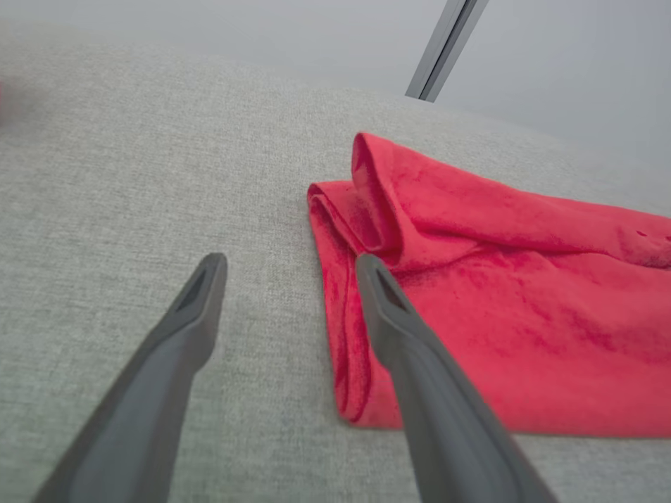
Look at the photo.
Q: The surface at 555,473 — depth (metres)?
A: about 0.129 metres
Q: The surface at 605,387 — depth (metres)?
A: about 0.152 metres
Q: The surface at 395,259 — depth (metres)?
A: about 0.140 metres
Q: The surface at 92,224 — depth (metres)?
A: about 0.134 metres
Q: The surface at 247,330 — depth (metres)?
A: about 0.125 metres
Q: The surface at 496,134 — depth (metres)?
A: about 0.309 metres
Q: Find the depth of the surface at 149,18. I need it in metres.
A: about 0.515 metres
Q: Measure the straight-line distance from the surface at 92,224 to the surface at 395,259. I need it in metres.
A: about 0.125 metres
